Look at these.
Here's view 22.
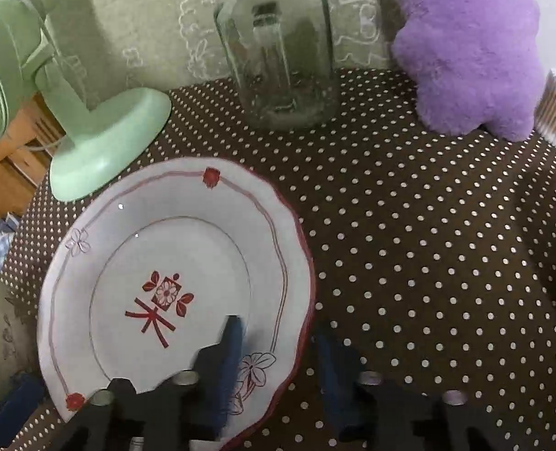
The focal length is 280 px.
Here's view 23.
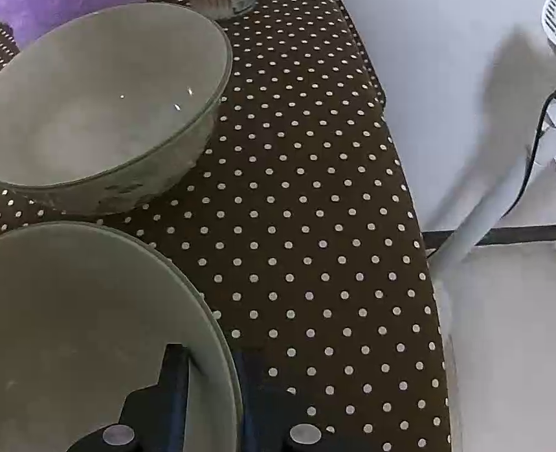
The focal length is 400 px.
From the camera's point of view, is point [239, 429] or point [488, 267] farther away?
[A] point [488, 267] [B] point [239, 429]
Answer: [A] point [488, 267]
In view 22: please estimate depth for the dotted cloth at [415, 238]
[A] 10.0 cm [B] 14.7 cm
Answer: [B] 14.7 cm
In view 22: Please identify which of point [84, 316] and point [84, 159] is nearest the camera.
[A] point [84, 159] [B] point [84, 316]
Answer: [B] point [84, 316]
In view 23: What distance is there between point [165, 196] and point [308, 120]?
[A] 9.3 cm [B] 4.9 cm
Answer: [A] 9.3 cm
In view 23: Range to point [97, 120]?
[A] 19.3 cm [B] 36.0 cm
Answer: [A] 19.3 cm
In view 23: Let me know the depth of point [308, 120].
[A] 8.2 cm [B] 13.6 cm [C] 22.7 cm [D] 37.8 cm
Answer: [C] 22.7 cm
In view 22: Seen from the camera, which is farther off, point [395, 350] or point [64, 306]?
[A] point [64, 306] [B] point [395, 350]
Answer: [A] point [64, 306]
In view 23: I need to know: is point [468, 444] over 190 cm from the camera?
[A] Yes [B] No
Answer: [B] No
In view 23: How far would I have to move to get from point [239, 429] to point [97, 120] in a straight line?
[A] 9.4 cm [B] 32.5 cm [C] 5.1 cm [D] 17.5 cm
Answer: [D] 17.5 cm
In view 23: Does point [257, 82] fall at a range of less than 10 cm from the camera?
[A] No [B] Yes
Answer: [A] No
